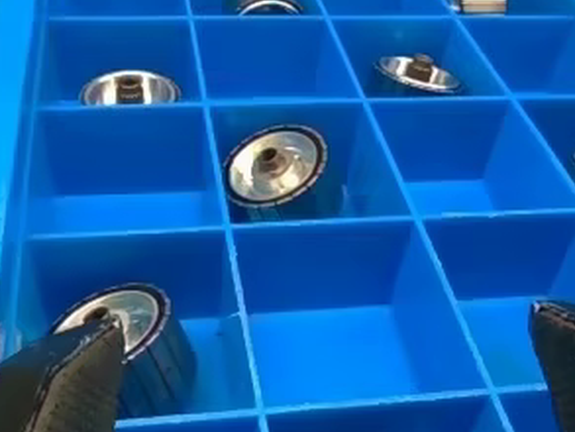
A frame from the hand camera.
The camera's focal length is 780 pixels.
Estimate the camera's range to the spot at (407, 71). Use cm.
29.0
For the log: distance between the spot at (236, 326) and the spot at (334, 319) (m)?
0.044
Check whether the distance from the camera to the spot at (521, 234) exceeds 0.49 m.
no
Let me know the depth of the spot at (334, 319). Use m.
0.231
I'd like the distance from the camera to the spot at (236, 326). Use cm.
19.6
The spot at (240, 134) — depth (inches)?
9.9
